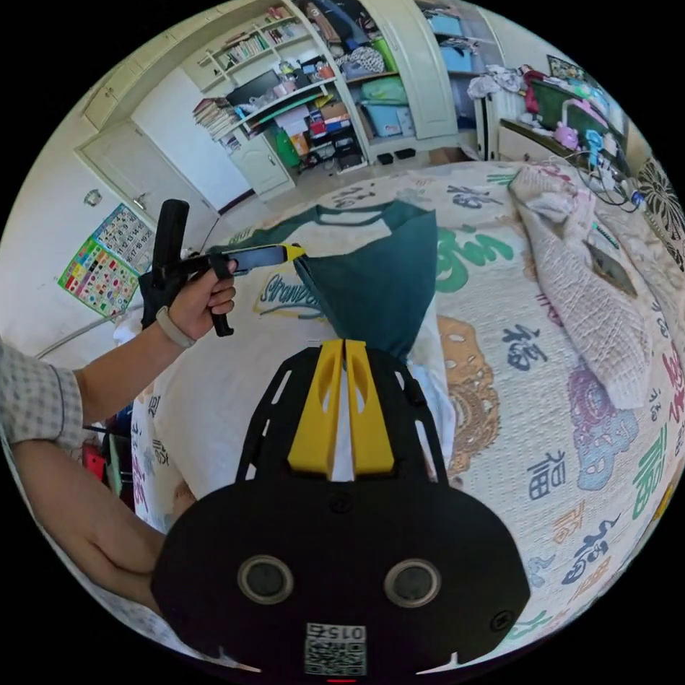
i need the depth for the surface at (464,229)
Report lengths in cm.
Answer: That's 29.8 centimeters.
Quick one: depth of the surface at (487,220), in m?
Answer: Estimated at 0.290 meters.
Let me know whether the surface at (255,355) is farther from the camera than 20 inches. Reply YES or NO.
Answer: NO
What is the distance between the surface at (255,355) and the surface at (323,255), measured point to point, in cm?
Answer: Just about 22.6 centimeters.
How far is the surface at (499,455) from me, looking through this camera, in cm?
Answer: It's roughly 16.4 centimeters from the lens.
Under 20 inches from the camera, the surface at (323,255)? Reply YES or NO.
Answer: YES
